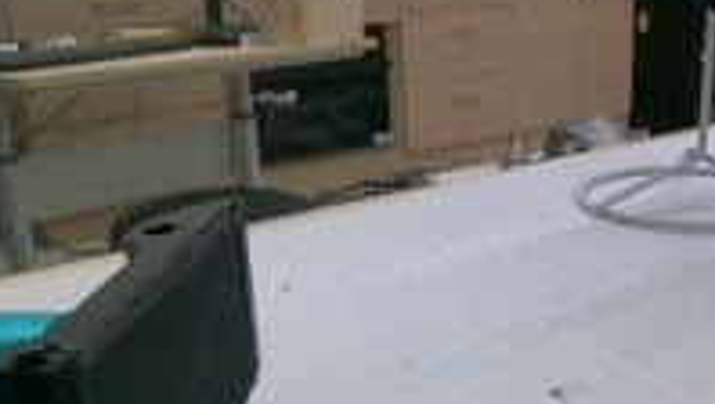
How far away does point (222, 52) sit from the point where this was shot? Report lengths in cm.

165.7 cm.

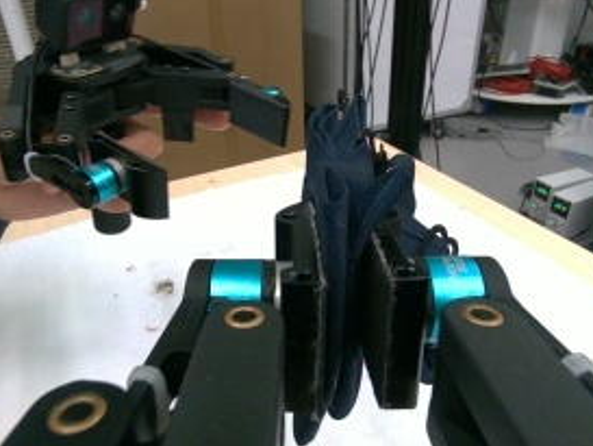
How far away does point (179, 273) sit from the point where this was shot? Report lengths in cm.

45.7 cm.

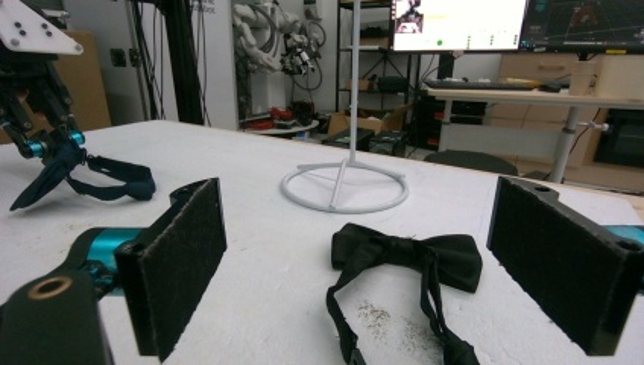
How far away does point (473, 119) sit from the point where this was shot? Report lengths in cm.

242.6 cm.

